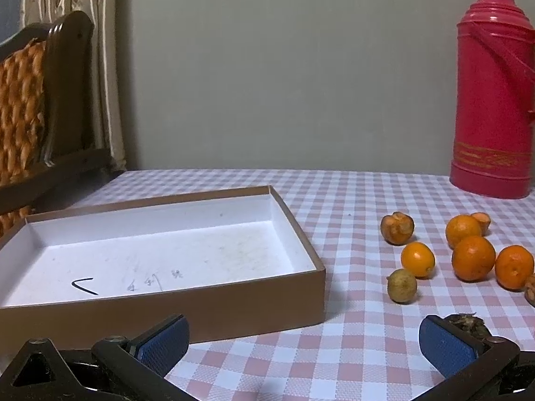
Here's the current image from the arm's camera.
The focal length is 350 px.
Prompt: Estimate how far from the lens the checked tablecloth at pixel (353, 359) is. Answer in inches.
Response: 8.4in

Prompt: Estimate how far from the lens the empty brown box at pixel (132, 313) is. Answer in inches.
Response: 8.1in

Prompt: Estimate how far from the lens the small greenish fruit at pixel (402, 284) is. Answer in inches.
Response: 10.3in

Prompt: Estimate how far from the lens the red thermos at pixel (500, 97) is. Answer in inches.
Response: 17.8in

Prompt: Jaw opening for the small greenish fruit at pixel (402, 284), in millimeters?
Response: 24mm

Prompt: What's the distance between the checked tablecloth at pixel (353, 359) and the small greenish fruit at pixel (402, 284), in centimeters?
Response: 7.6cm

